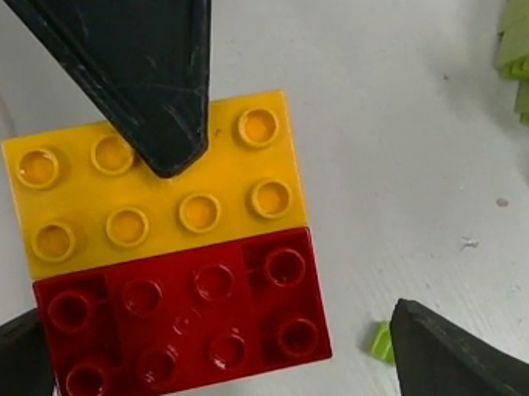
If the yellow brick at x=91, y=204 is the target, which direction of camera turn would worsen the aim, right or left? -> right
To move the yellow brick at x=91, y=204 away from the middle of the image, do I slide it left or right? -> left
